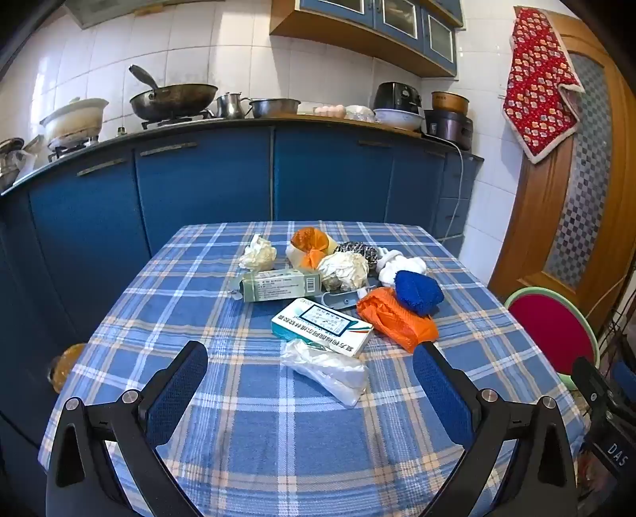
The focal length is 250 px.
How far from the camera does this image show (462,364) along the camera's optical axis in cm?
20.5

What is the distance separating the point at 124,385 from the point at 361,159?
852 millimetres

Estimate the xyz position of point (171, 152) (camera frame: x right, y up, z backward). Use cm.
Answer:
(-35.7, 30.2, -49.4)

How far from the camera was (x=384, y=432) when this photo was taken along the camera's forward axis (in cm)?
15.5

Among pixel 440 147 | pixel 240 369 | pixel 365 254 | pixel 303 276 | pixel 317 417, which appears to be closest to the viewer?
pixel 317 417

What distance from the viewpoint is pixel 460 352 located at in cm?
21.8

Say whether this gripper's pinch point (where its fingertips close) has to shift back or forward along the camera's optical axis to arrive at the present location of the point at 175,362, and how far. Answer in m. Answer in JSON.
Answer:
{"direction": "back", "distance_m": 0.048}

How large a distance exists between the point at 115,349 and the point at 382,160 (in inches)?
36.07

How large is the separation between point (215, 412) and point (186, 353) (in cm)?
11.2

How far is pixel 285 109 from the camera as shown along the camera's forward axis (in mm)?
790

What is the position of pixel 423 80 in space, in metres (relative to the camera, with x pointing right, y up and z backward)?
(0.781, 1.344, -1.198)

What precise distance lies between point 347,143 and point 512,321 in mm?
687

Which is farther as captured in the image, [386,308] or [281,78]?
[281,78]

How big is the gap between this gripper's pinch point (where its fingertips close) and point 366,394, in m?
0.100

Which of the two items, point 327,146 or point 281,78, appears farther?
point 281,78

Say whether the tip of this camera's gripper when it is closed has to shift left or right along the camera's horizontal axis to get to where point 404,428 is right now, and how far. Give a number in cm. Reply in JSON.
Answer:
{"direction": "right", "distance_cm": 7.3}

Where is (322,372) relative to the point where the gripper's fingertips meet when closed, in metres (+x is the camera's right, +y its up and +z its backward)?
(0.008, -0.044, -0.051)

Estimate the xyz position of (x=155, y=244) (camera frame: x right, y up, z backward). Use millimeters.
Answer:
(-438, 77, -582)

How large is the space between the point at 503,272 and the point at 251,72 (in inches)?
66.61

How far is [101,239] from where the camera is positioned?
1.572 feet

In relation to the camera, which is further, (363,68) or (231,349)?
(363,68)

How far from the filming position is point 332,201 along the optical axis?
796 millimetres

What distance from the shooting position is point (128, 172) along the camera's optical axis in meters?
0.451

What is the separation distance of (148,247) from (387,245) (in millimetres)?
615

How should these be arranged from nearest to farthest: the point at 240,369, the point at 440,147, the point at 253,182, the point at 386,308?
the point at 240,369
the point at 386,308
the point at 253,182
the point at 440,147

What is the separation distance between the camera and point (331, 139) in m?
0.681

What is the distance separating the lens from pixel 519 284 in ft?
3.334
